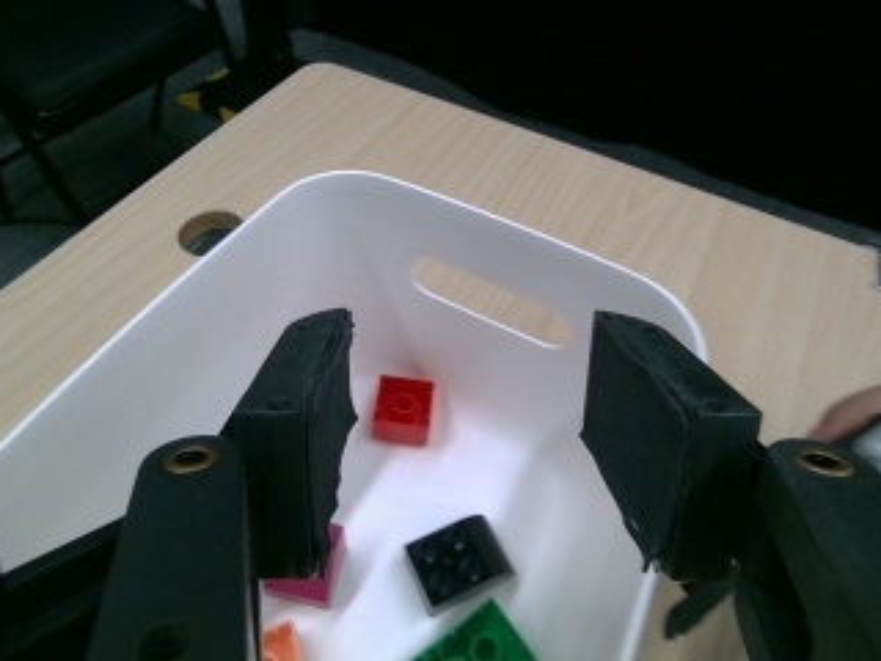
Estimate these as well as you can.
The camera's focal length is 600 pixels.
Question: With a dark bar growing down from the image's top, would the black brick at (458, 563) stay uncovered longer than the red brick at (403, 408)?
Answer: Yes.

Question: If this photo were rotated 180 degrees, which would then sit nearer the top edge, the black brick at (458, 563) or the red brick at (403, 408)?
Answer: The black brick.

